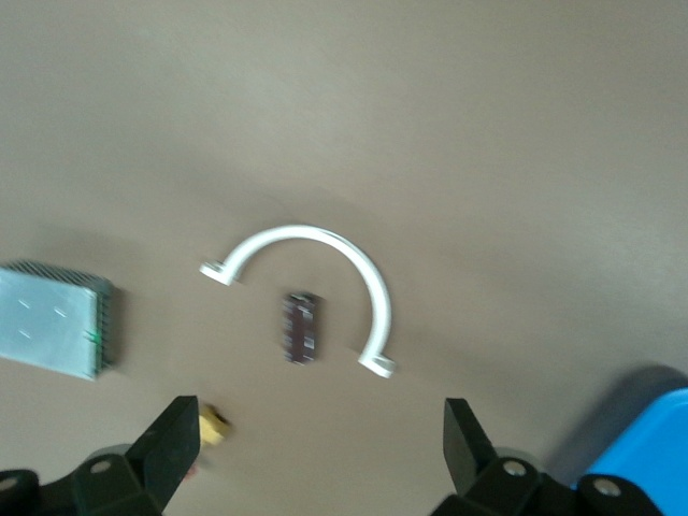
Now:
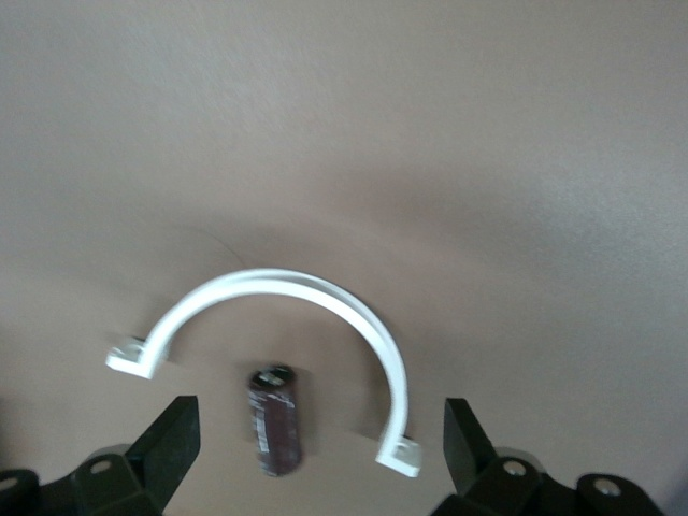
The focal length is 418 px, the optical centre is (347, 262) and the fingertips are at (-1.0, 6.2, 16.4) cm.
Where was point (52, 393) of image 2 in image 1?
[160, 293]
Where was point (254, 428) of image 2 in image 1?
[283, 326]
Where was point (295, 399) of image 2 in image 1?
[313, 314]
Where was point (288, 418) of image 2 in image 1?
[307, 325]
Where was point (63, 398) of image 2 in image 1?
[167, 296]
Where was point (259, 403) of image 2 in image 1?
[290, 309]
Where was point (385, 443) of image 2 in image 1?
[365, 352]
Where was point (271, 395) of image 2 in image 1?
[298, 306]
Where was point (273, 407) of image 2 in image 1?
[298, 315]
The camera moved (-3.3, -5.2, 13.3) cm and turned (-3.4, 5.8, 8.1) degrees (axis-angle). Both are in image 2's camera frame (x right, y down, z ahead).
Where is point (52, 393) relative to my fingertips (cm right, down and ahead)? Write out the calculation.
Match in image 1: (160, 293)
Lens distortion: small
Corrected for the turn = (160, 293) rotated by (3.4, -5.8, -8.1) degrees = (113, 299)
Parallax in y = 299 − 393 = -94 px
Pixels from centre = 299 − 262 = 37 px
Depth = (focal length × move down − pixels from centre × move ahead) ÷ parallax = (418 × (-5.2) − 37 × 13.3) ÷ (-94) = (-2173.6 − 492.1) ÷ (-94) = -2665.7 ÷ (-94) = 28.4 cm
Right of the camera ≈ -20.3 cm
Down from the camera ≈ 9.0 cm
From the fingertips = (right, down, depth) − fingertips = (-20.3, 9.0, 28.4) − (-1.0, 6.2, 16.4) = (-19.3, 2.8, 12.0) cm
Between the fingers? no
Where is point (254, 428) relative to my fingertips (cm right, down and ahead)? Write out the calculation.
Match in image 1: (283, 326)
Lens distortion: small
Corrected for the turn = (283, 326) rotated by (3.4, -5.8, -8.1) degrees = (248, 313)
Parallax in y = 313 − 428 = -115 px
Pixels from centre = 313 − 262 = 51 px
Depth = (focal length × move down − pixels from centre × move ahead) ÷ parallax = (418 × (-5.2) − 51 × 13.3) ÷ (-115) = (-2173.6 − 678.3) ÷ (-115) = -2851.9 ÷ (-115) = 24.8 cm
Right of the camera = (x − centre x) × depth ÷ focal length = (254 − 347) × 24.8 ÷ 418 = -5.5 cm
Down from the camera = (y − centre y) × depth ÷ focal length = (428 − 262) × 24.8 ÷ 418 = 9.8 cm
From the fingertips = (right, down, depth) − fingertips = (-5.5, 9.8, 24.8) − (-1.0, 6.2, 16.4) = (-4.5, 3.6, 8.4) cm
Between the fingers? no
